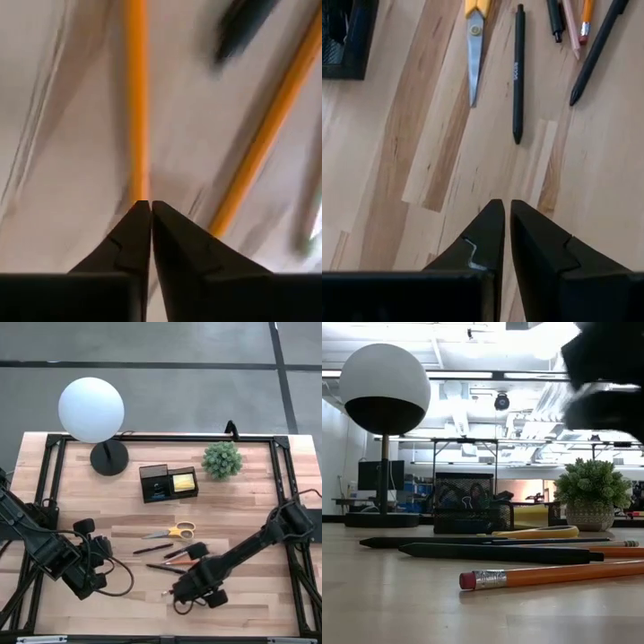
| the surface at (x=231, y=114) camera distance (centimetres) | 12.5 |
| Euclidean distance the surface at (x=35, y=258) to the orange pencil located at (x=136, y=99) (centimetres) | 9.5 |
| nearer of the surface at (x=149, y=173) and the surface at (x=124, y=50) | surface at (x=124, y=50) |
